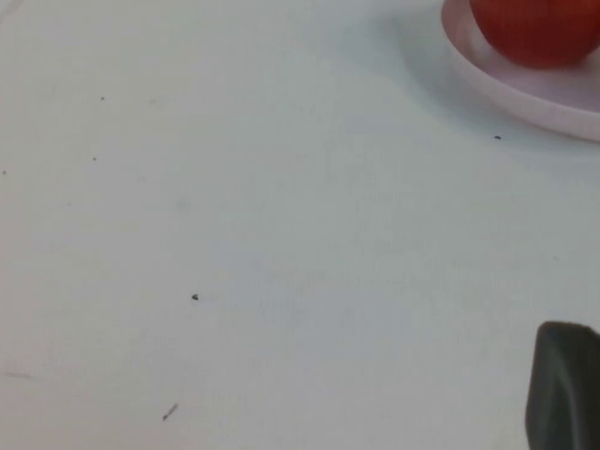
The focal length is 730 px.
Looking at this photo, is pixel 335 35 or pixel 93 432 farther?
pixel 335 35

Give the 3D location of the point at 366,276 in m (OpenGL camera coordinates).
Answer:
(0.026, -0.020, -0.288)

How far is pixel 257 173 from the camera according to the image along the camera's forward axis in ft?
1.114

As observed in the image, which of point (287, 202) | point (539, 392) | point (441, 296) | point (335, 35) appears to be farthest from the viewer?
point (335, 35)

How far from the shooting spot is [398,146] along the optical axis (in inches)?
13.76

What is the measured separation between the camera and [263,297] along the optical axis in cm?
28.2

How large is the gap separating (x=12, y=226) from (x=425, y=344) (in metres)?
0.183

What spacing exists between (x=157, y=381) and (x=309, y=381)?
0.053 metres

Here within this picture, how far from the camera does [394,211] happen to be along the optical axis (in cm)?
31.5

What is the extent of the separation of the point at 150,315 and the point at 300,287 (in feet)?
0.189

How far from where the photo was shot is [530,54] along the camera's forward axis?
1.226 ft

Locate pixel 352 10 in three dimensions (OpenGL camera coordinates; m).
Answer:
(0.033, 0.134, -0.457)

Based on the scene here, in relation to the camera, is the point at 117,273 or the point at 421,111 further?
the point at 421,111

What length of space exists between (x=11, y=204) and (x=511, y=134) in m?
0.233

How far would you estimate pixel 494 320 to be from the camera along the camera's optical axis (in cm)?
26.8

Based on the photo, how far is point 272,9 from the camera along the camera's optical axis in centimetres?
46.4

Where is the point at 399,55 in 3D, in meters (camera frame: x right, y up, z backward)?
(0.056, 0.096, -0.414)

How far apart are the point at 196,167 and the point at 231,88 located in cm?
6.9

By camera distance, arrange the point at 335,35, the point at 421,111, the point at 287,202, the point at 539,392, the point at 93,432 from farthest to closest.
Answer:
the point at 335,35, the point at 421,111, the point at 287,202, the point at 93,432, the point at 539,392

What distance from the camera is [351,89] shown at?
390 mm

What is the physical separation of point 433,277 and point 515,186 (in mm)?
68

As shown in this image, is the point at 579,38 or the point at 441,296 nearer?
the point at 441,296

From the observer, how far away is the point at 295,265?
0.294m
